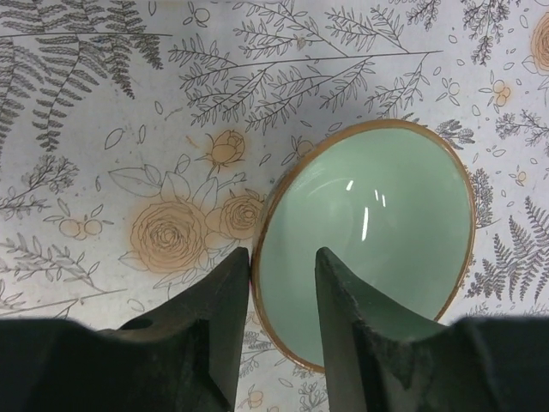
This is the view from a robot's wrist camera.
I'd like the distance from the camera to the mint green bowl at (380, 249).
7.6 in
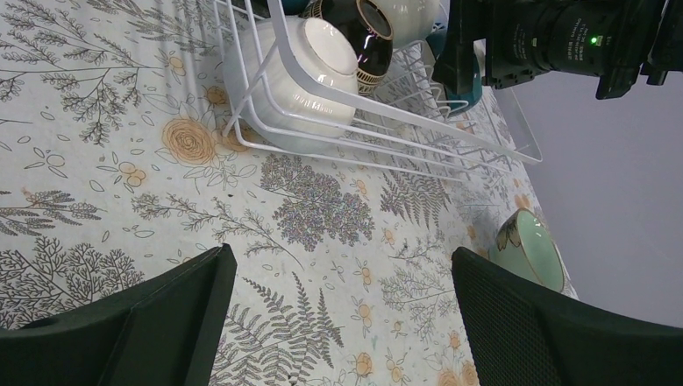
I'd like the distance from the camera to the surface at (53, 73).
9.3 in
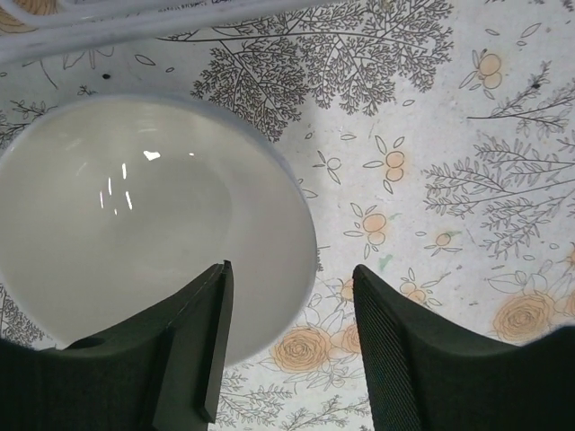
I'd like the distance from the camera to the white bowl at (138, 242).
7.6 in
